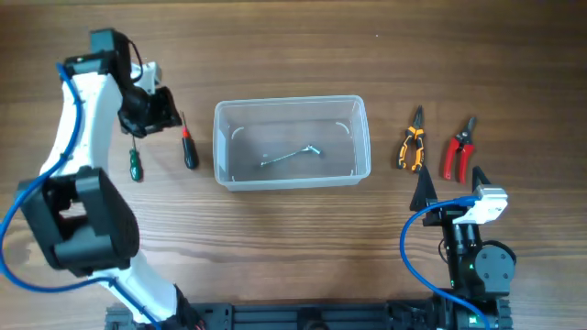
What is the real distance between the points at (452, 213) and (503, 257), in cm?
10.6
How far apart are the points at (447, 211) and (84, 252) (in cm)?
52.4
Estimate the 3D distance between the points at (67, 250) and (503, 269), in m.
0.563
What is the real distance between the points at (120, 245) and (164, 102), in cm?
34.8
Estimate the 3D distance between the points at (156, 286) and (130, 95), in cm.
30.3
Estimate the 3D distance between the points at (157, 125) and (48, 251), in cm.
33.6
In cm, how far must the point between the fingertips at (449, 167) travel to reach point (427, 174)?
5.7
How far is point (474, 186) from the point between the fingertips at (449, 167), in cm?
5.9
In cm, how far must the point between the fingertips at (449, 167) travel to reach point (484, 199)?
7.9
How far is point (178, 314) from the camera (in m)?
0.681
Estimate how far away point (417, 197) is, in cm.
73.1
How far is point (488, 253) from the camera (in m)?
0.594
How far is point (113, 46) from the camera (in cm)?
65.7
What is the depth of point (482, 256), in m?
0.592
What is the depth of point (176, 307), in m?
0.680
